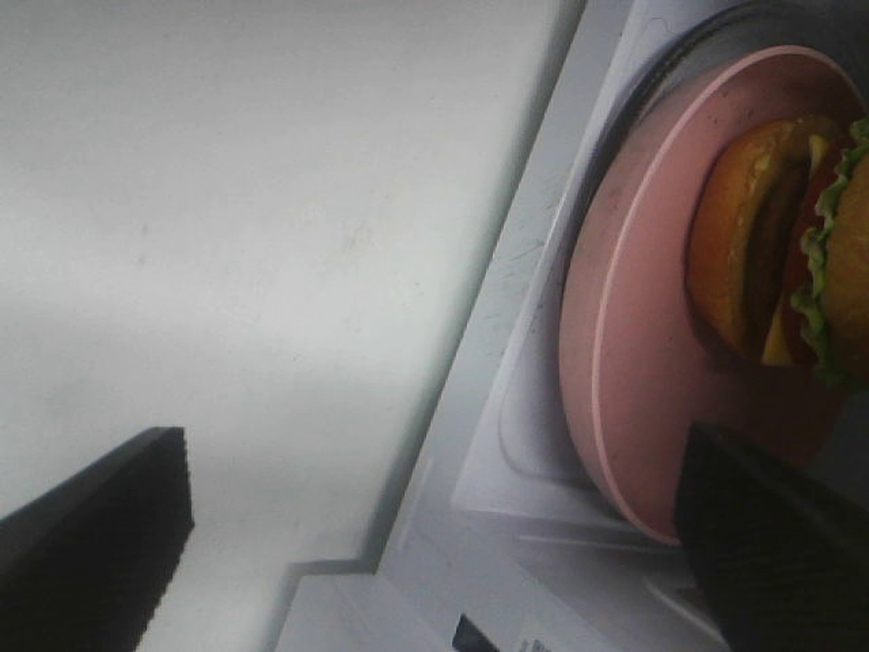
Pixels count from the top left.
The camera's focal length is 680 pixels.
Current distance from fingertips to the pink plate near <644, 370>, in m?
0.205
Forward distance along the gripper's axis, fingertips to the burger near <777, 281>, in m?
0.158
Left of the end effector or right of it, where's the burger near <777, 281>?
right
